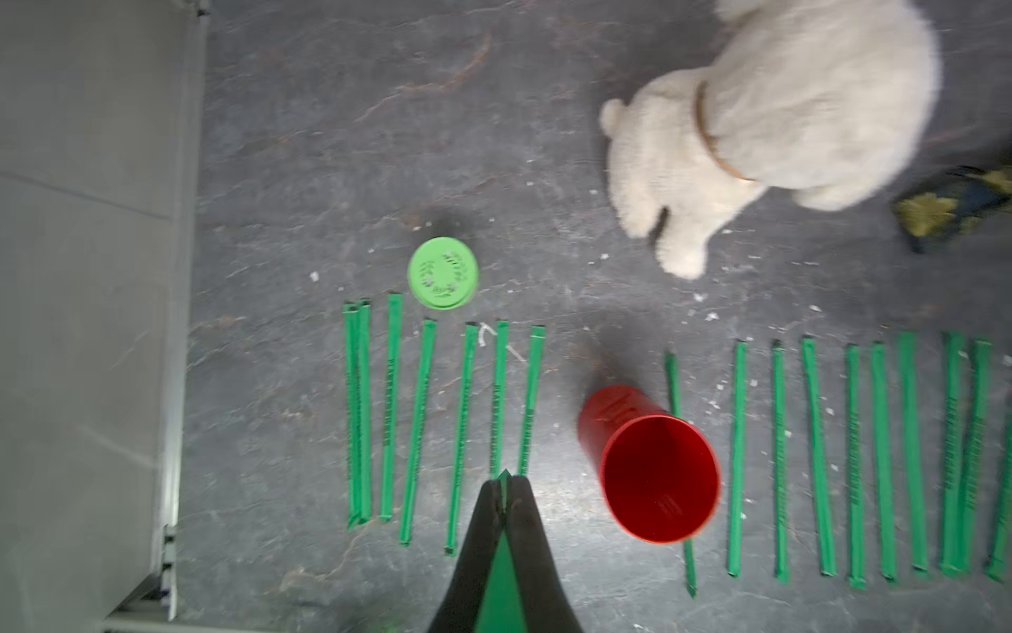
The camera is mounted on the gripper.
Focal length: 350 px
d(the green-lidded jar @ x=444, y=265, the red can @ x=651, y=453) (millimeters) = 276
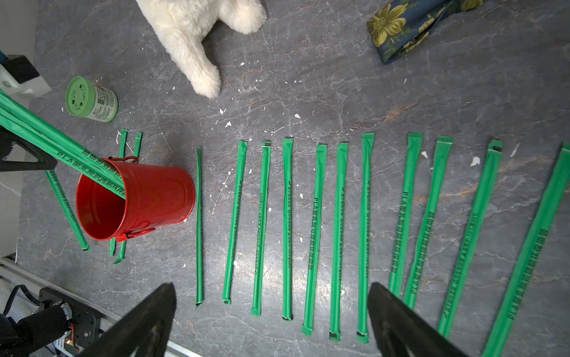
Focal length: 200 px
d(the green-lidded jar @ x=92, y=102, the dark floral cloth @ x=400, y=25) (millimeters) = 490
